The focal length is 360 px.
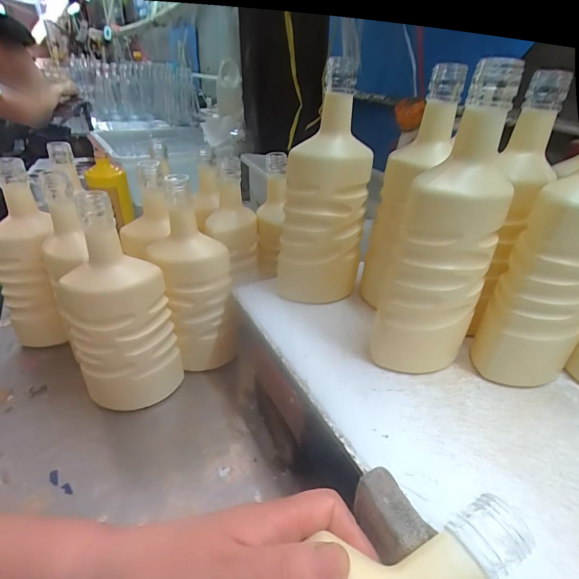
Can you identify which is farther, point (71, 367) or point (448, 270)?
point (71, 367)

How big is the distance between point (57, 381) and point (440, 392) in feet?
1.525

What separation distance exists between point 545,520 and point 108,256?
1.373 ft

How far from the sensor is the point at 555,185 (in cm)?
29.0

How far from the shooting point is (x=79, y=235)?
42.3 centimetres

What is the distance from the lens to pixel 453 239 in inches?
11.08

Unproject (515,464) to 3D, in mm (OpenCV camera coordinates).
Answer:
(169, 131, 273)

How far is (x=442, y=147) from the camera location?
350mm

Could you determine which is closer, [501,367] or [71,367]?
[501,367]

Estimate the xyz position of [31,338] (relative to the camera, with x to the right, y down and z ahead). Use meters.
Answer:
(-0.369, 0.071, 0.522)

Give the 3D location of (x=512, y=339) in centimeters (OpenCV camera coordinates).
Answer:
(19.5, 4.4, 31.9)

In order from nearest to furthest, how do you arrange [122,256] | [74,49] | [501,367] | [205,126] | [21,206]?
[501,367], [122,256], [21,206], [205,126], [74,49]

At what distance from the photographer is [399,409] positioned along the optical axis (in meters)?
0.313

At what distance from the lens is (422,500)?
242mm

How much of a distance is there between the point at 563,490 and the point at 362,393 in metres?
0.152

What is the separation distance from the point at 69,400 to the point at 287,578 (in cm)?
39.8

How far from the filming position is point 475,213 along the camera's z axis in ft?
0.889

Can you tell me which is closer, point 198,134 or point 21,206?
point 21,206

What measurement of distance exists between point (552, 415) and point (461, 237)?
181 mm

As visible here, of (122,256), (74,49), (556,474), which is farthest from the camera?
(74,49)

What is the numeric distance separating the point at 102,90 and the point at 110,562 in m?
1.495

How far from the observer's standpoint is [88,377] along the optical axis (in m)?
0.421

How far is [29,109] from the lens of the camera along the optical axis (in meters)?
1.084
